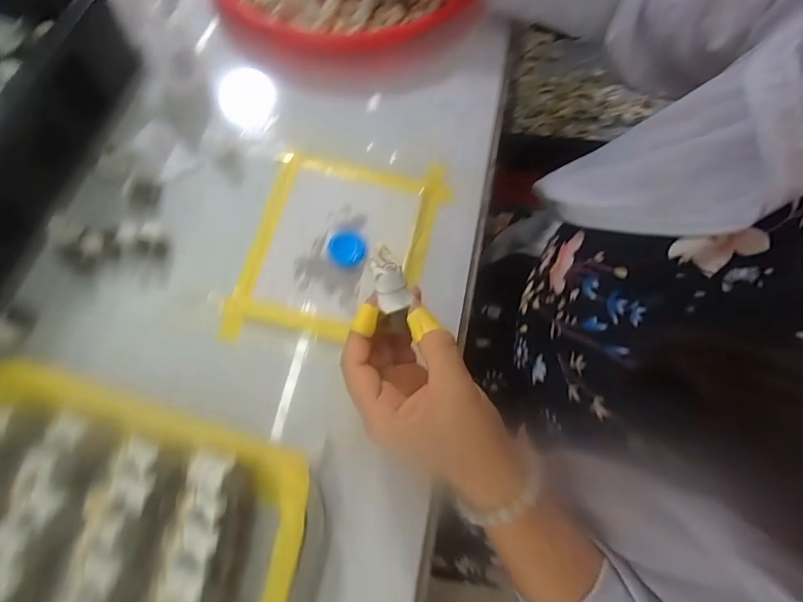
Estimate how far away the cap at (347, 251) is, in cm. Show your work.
Endpoints: (326, 249), (367, 249)
Actual size ≈ 3.3 cm
Size in the image = 367 - 326 = 41 px
Focal length ≈ 430 px
Depth = focal length * actual size / size in the image = 430 * 3.3 / 41 = 34.6 cm
